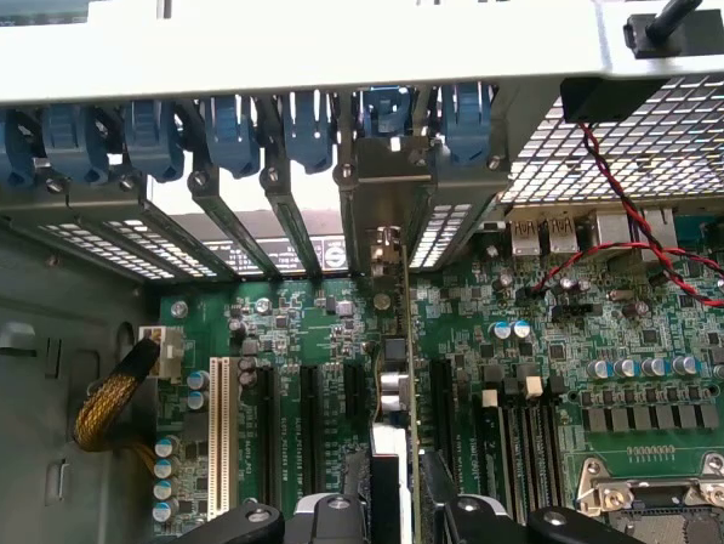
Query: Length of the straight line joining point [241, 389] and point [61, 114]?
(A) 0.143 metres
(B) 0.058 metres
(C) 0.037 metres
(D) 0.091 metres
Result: (A)
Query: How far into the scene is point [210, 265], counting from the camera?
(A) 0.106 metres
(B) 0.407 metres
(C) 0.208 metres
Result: (C)
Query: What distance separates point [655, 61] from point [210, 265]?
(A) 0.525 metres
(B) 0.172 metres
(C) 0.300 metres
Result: (B)
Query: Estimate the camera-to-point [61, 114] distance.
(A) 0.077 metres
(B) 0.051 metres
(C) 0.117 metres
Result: (C)
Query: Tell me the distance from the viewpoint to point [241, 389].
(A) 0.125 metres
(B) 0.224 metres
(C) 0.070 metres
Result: (B)
